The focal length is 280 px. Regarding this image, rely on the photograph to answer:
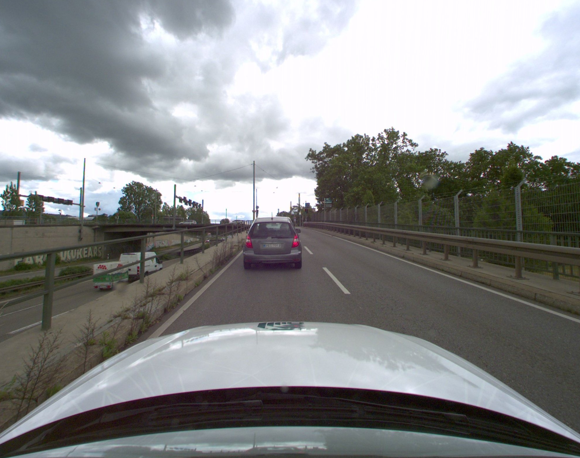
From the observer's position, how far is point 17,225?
1420 inches

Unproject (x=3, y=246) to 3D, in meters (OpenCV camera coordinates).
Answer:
(-36.10, 2.19, 34.28)

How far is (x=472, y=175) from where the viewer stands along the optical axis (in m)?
61.9

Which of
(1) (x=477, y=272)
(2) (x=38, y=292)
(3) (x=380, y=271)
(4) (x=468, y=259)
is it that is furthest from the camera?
(2) (x=38, y=292)

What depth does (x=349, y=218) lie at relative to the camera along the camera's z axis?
965 inches

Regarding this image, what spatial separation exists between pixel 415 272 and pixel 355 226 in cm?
1160

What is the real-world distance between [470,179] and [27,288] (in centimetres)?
6720

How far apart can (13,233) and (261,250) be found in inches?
1767

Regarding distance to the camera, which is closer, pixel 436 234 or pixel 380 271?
pixel 380 271

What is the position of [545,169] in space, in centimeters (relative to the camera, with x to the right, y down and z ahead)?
(4388, -1017, 5019)

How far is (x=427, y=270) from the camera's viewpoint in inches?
324

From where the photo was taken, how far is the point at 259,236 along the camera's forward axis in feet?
26.5

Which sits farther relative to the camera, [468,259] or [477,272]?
[468,259]

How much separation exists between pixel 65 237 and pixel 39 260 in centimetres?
618

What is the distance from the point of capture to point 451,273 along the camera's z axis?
25.4ft

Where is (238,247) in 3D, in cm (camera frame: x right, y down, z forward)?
(-238, 85, 1316)

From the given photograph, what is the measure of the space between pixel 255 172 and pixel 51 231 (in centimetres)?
3326

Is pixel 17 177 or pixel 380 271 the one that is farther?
pixel 17 177

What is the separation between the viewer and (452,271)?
25.9 feet

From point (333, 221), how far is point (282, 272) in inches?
889

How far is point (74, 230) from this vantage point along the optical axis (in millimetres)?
46888

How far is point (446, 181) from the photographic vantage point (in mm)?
54766

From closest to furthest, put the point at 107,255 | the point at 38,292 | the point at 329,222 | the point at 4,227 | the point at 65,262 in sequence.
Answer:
1. the point at 38,292
2. the point at 329,222
3. the point at 4,227
4. the point at 65,262
5. the point at 107,255
